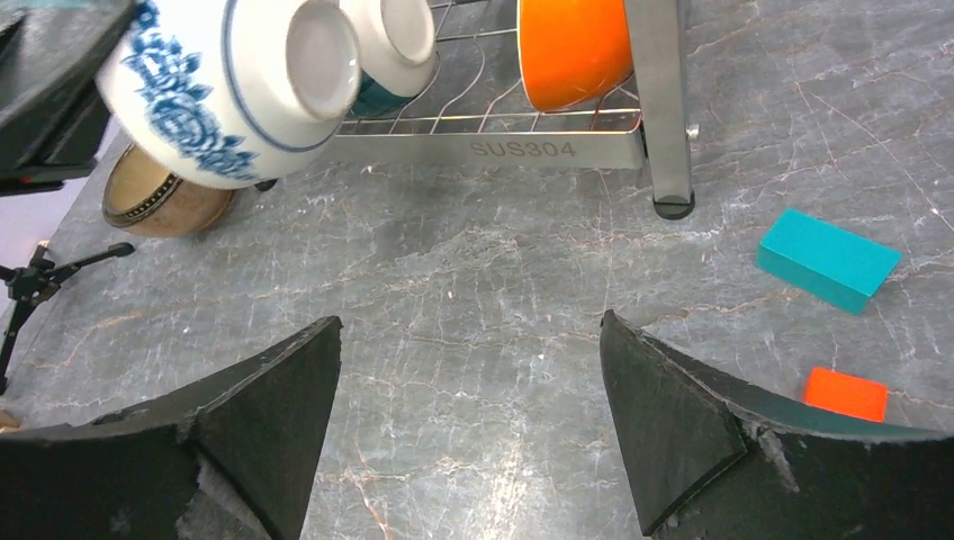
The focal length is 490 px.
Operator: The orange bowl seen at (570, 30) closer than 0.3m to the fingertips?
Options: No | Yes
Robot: Yes
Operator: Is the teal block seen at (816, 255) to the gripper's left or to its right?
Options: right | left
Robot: right
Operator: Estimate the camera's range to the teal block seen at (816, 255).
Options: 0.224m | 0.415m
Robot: 0.224m
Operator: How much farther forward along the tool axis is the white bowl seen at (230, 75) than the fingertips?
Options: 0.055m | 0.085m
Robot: 0.085m
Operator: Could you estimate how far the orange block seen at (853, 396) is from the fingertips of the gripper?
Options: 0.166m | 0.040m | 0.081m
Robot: 0.166m
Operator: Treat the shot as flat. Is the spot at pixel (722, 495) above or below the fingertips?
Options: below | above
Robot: below
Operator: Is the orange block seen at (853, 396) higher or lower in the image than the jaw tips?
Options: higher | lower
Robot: lower
